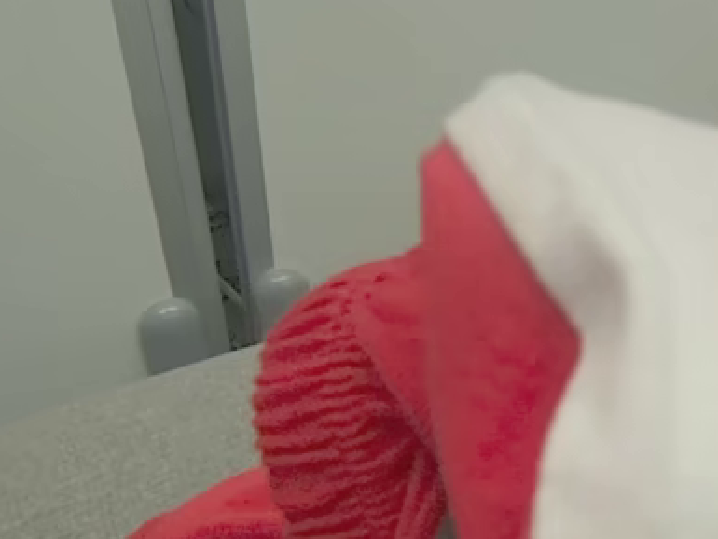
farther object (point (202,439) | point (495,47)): Point (495,47)
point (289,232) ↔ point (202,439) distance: 35 cm
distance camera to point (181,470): 29 cm
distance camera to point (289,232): 64 cm
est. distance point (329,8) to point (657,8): 25 cm
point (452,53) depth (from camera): 63 cm
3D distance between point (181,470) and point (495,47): 44 cm
